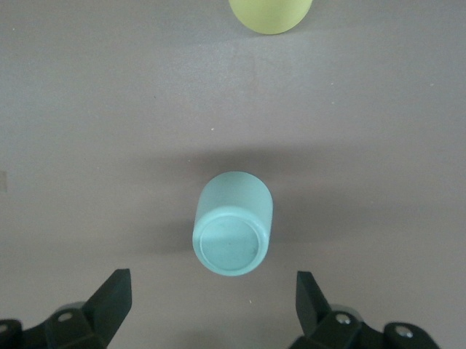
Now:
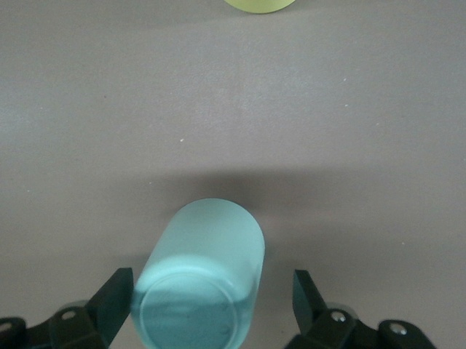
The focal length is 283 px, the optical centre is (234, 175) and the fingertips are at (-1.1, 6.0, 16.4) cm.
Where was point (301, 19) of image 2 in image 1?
[301, 38]
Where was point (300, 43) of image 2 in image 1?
[300, 57]
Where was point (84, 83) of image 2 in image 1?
[139, 87]
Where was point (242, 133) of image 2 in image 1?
[257, 123]
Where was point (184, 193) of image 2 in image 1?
[214, 167]
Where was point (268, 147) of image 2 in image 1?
[276, 133]
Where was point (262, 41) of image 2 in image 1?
[272, 55]
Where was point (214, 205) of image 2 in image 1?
[238, 176]
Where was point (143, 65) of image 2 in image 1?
[183, 73]
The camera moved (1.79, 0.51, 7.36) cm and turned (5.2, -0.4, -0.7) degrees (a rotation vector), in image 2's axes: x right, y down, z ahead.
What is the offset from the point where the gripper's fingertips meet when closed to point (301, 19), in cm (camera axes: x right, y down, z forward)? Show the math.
Match in image 1: (301, 38)
Lens distortion: small
Corrected for the turn = (301, 38) rotated by (-5.2, 0.4, 0.7) degrees = (302, 69)
Disparity in y = 69 − 19 = 50 px
Pixels from centre = 69 − 175 = -106 px
Depth = (focal length × move down − pixels from centre × move ahead) ÷ disparity = (283 × 0.51 − (-106) × 7.36) ÷ 50 = (144.33 − (-780.16)) ÷ 50 = 924.49 ÷ 50 = 18.5 cm
Right of the camera ≈ 4.4 cm
Down from the camera ≈ -10.4 cm
Offset = (right, down, depth) − fingertips = (4.4, -10.4, 18.5) − (-1.1, 6.0, 16.4) = (5.5, -16.4, 2.1) cm
Between the fingers? no
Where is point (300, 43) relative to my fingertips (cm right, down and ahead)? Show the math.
Match in image 1: (300, 57)
Lens distortion: small
Corrected for the turn = (300, 57) rotated by (-5.2, 0.4, 0.7) degrees = (301, 87)
Disparity in y = 87 − 43 = 44 px
Pixels from centre = 87 − 175 = -88 px
Depth = (focal length × move down − pixels from centre × move ahead) ÷ disparity = (283 × 0.51 − (-88) × 7.36) ÷ 44 = (144.33 − (-647.68)) ÷ 44 = 792.01 ÷ 44 = 18.0 cm
Right of the camera = (x − centre x) × depth ÷ focal length = (300 − 234) × 18.0 ÷ 283 = 4.2 cm
Down from the camera = (y − centre y) × depth ÷ focal length = (43 − 175) × 18.0 ÷ 283 = -8.4 cm
Offset = (right, down, depth) − fingertips = (4.2, -8.4, 18.0) − (-1.1, 6.0, 16.4) = (5.3, -14.4, 1.6) cm
Between the fingers? no
